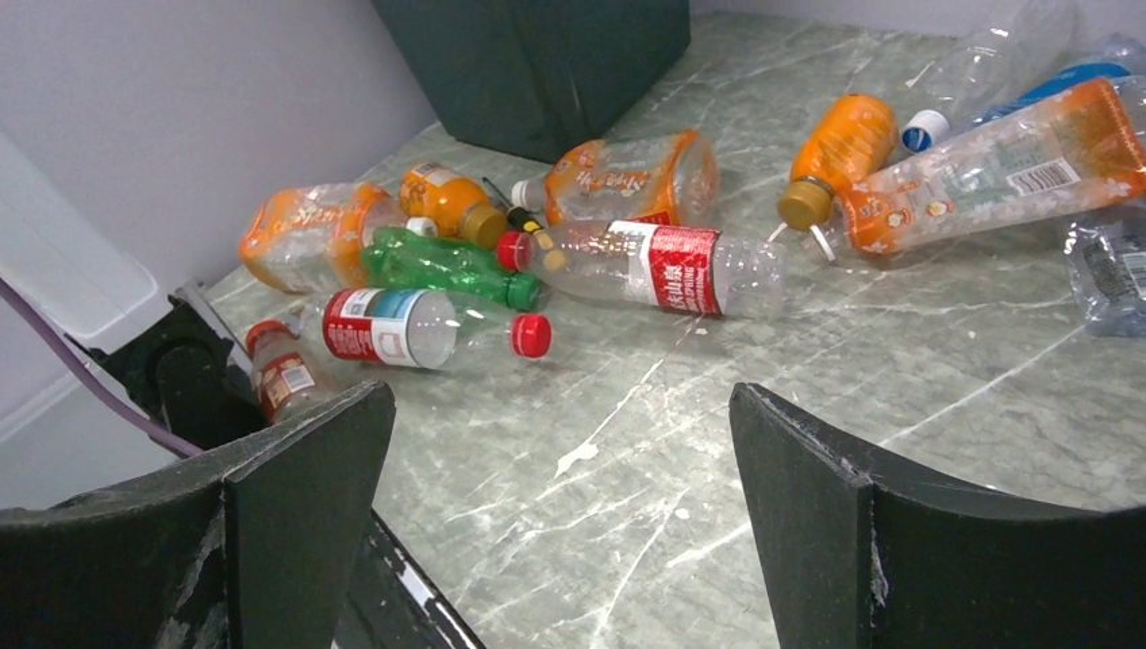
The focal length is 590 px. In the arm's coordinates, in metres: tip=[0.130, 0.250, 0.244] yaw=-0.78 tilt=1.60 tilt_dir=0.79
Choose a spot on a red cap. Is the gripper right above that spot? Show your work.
Red cap: pixel (531, 331)
Spot straight below the gripper: (698, 635)
Offset right in the picture ≈ -0.090 m
Offset up in the picture ≈ 0.195 m
Picture right, in the arm's axes = (cos(yaw), sin(yaw)) = (cos(-0.78), sin(-0.78)) = (0.711, -0.703)
Picture up, in the arm's axes = (-sin(yaw), cos(yaw)) = (0.703, 0.711)
Move = offset right × picture right + offset up × picture up = -0.090 × (0.711, -0.703) + 0.195 × (0.703, 0.711) = (0.073, 0.202) m
Target = tip + move = (0.130, 0.250) + (0.073, 0.202) = (0.203, 0.452) m
Distance to move = √(0.073² + 0.202²) = 0.215 m
Lined up (within 0.02 m)? 0.215 ≥ 0.02, so no
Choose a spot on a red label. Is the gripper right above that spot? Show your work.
Red label: pixel (681, 244)
Spot straight below the gripper: (698, 635)
Offset right in the picture ≈ 0.027 m (measured parallel to the ground, though from here the point appears left of the landing spot)
Offset up in the picture ≈ 0.230 m
Picture right, in the arm's axes = (cos(yaw), sin(yaw)) = (cos(-0.78), sin(-0.78)) = (0.711, -0.703)
Picture up, in the arm's axes = (-sin(yaw), cos(yaw)) = (0.703, 0.711)
Move = offset right × picture right + offset up × picture up = 0.027 × (0.711, -0.703) + 0.230 × (0.703, 0.711) = (0.181, 0.145) m
Target = tip + move = (0.130, 0.250) + (0.181, 0.145) = (0.311, 0.395) m
Distance to move = √(0.181² + 0.145²) = 0.232 m
Lined up (within 0.02 m)? 0.232 ≥ 0.02, so no
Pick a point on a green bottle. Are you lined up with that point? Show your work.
Green bottle: pixel (411, 260)
Spot straight below the gripper: (698, 635)
Offset right in the picture ≈ -0.201 m
Offset up in the picture ≈ 0.292 m
Picture right, in the arm's axes = (cos(yaw), sin(yaw)) = (cos(-0.78), sin(-0.78)) = (0.711, -0.703)
Picture up, in the arm's axes = (-sin(yaw), cos(yaw)) = (0.703, 0.711)
Move = offset right × picture right + offset up × picture up = -0.201 × (0.711, -0.703) + 0.292 × (0.703, 0.711) = (0.062, 0.349) m
Target = tip + move = (0.130, 0.250) + (0.062, 0.349) = (0.192, 0.599) m
Distance to move = √(0.062² + 0.349²) = 0.354 m
Lined up (within 0.02 m)? 0.354 ≥ 0.02, so no
